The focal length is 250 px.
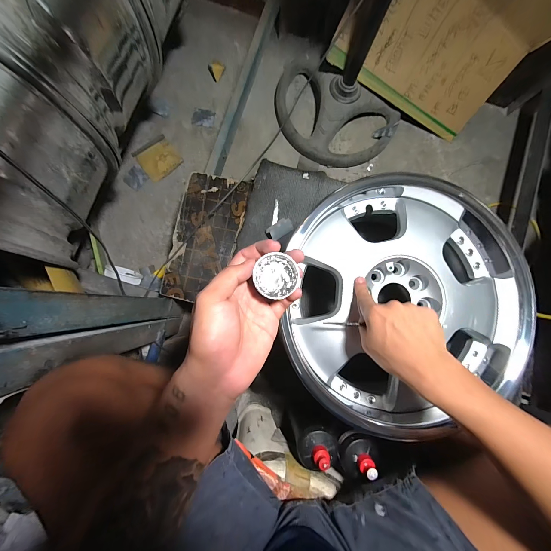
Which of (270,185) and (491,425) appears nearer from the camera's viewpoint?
(491,425)

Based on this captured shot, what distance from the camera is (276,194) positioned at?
1.956ft

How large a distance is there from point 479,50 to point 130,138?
41.95 inches

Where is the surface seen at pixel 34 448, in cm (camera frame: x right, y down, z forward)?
(-20.8, 14.9, 21.7)

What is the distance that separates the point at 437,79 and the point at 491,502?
102.1 cm

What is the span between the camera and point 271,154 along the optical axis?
83.5 cm

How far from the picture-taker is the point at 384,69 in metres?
0.758

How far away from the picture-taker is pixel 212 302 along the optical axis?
0.206m

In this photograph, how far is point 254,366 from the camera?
0.762 feet

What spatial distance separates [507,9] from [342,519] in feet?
3.962

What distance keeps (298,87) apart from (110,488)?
1.085 m

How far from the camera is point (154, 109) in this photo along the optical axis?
807mm

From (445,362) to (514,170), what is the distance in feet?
3.228

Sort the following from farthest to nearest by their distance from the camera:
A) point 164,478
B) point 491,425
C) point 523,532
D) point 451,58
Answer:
point 451,58
point 523,532
point 491,425
point 164,478

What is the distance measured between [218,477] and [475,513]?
0.324 meters

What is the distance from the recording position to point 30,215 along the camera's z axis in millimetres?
373

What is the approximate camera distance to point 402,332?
302 millimetres

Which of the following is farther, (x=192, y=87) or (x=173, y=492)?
(x=192, y=87)

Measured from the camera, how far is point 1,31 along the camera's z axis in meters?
0.298

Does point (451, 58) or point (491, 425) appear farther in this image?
point (451, 58)

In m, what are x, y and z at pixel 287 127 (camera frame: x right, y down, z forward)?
(0.039, -0.473, 0.802)

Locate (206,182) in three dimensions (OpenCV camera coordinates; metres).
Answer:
(-0.168, -0.228, 0.616)

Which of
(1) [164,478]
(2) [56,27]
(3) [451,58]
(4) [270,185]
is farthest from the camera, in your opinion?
(3) [451,58]
